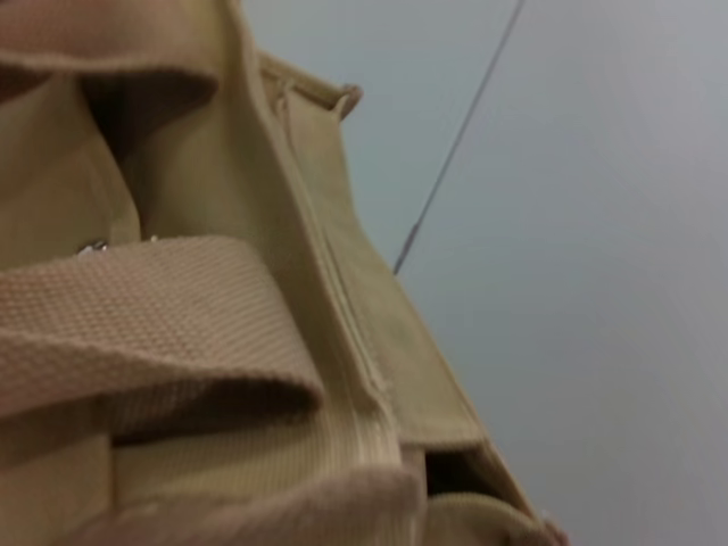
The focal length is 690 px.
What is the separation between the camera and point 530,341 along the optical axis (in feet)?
1.641

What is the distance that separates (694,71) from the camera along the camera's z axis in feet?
1.557

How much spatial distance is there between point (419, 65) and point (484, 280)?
222 millimetres

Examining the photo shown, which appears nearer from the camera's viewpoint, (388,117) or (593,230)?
(593,230)

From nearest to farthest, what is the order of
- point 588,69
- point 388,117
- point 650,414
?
point 650,414 → point 588,69 → point 388,117

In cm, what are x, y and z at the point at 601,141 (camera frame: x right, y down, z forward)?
(16.7, -9.7, 50.4)

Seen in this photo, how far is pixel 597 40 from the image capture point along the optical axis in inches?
20.66

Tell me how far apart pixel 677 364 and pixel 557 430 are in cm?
9.0

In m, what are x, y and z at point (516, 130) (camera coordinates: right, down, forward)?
(0.116, -0.115, 0.550)

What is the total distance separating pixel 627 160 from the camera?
488 mm

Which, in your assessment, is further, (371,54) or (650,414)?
(371,54)

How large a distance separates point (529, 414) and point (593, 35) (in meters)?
0.289

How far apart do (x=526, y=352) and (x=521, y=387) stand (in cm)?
2.6

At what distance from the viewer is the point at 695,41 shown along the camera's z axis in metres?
0.479

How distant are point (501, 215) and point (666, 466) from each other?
0.707ft

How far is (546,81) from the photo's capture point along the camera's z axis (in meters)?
0.544

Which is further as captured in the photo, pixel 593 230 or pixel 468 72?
pixel 468 72

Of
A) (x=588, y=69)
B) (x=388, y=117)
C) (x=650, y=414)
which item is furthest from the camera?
(x=388, y=117)

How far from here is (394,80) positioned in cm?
64.7

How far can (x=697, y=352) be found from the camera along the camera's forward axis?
1.413 feet

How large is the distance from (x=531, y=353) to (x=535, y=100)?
0.658ft

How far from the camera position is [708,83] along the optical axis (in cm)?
46.7

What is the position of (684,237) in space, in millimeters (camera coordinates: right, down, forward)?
(204, -24, 453)
